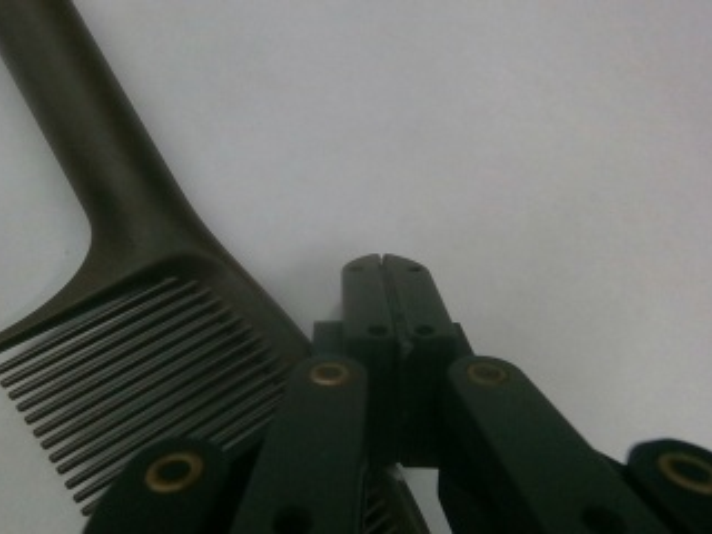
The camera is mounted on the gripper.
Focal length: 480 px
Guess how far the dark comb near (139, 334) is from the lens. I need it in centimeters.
Approx. 8 centimeters

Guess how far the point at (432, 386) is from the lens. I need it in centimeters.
Approx. 7 centimeters

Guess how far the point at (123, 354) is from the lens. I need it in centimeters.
Approx. 7 centimeters

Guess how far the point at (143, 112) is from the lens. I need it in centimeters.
Approx. 11 centimeters

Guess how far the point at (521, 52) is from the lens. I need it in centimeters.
Approx. 15 centimeters

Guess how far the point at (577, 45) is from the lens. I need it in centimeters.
Approx. 16 centimeters

